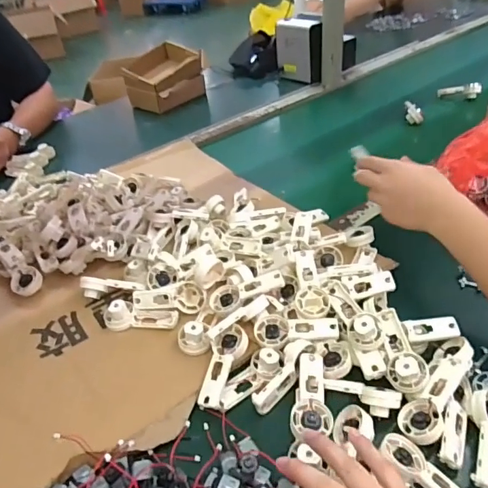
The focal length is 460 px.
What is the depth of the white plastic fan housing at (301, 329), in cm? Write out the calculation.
Edges: (253, 331), (339, 331)
True size: about 9.8 cm
Apparent size = 339 - 253 = 86 px
Depth = focal length * true size / apparent size = 460 * 9.8 / 86 = 52.4 cm
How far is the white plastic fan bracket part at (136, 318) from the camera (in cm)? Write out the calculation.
Edges: (103, 315), (179, 315)
True size: about 9.4 cm
Apparent size = 179 - 103 = 76 px
Depth = focal length * true size / apparent size = 460 * 9.4 / 76 = 56.9 cm
